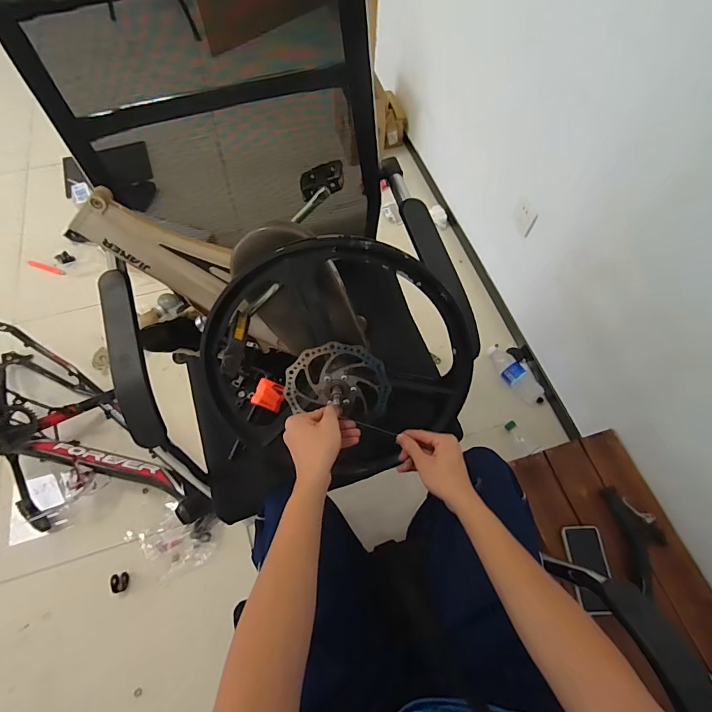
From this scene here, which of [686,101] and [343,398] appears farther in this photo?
[686,101]

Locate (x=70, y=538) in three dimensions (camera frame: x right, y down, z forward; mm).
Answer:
(-776, 496, 1076)

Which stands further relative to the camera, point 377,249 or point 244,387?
point 244,387

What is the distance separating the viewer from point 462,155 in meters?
1.332

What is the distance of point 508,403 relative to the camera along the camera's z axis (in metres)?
1.200

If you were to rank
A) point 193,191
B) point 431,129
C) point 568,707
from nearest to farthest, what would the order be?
point 568,707
point 431,129
point 193,191

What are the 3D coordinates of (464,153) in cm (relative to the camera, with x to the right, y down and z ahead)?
(36.1, -67.4, 132.1)

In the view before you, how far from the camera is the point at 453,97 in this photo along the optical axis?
1.299 metres

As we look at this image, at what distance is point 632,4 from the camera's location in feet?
2.324

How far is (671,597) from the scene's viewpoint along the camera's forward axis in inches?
32.28

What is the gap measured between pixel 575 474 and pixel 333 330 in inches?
28.41

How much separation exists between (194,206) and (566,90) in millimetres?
1410

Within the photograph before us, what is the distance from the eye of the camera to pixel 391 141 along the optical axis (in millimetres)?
1711

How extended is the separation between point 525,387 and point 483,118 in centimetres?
81.4

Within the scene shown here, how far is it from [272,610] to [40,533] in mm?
1094

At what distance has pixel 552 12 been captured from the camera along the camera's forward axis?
0.865m

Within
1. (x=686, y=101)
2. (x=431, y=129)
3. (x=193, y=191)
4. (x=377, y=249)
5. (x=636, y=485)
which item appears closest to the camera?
(x=377, y=249)

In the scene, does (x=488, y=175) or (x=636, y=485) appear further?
(x=488, y=175)

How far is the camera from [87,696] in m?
0.898

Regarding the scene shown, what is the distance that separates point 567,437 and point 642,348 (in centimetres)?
36.7

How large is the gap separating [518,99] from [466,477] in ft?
3.286

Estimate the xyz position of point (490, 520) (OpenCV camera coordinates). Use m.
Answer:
(0.167, 0.204, 0.493)

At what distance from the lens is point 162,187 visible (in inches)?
64.31
